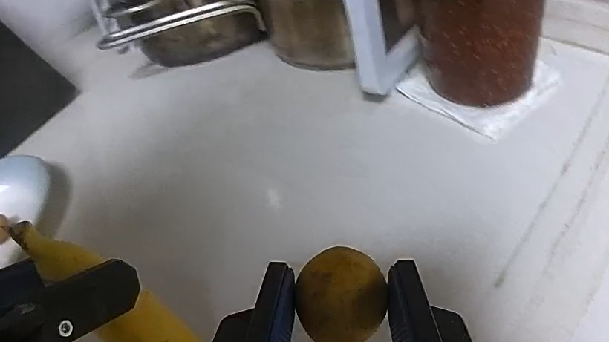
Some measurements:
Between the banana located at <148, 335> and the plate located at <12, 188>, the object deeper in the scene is the plate.
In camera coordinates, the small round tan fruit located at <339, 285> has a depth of 11 centimetres.
